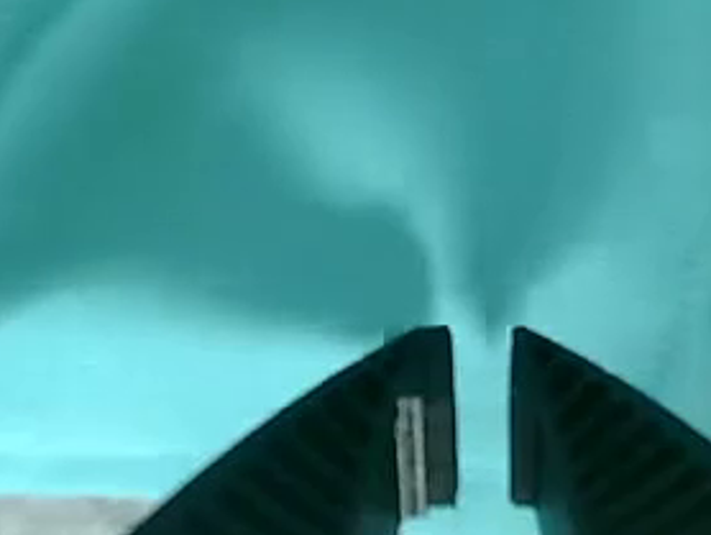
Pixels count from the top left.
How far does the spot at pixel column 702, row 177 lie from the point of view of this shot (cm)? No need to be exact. 13 cm.
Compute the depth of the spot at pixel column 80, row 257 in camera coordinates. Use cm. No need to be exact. 13 cm.
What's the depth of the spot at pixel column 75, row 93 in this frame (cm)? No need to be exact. 12 cm.
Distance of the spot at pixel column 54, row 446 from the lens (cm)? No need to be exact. 14 cm.
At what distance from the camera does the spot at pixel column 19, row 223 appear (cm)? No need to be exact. 13 cm.
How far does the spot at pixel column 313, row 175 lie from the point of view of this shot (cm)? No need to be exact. 13 cm.
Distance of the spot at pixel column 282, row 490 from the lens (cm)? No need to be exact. 11 cm.
